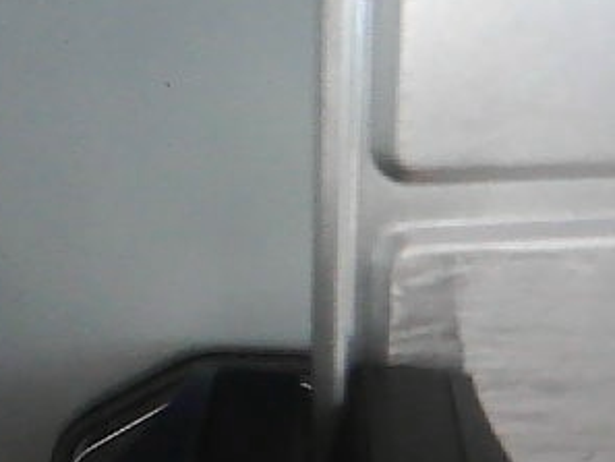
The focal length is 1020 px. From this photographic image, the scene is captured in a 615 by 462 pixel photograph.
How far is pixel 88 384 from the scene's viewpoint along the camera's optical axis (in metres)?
1.04

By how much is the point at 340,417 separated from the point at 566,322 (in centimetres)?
4.2

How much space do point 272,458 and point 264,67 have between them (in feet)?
3.12

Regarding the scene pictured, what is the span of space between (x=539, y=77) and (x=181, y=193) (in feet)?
2.93

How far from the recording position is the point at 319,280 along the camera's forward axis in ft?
0.42

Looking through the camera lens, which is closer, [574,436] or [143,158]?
[574,436]

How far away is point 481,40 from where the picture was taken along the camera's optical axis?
0.12 m

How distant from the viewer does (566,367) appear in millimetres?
141

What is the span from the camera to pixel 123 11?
97.6 cm

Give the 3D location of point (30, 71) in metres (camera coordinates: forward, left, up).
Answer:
(0.979, 0.265, 0.153)

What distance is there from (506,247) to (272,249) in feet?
2.97

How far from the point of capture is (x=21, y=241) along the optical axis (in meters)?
0.99

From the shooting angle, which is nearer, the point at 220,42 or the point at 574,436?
the point at 574,436

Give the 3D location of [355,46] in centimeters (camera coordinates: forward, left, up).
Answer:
(12.1, -0.6, 2.2)

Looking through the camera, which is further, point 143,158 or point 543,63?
point 143,158

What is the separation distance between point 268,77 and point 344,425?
94.4 cm

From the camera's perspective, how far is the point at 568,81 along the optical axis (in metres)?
0.13

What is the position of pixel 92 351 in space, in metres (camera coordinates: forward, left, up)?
(1.020, 0.214, -0.119)

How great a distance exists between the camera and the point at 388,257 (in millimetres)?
129

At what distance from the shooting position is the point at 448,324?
0.437ft
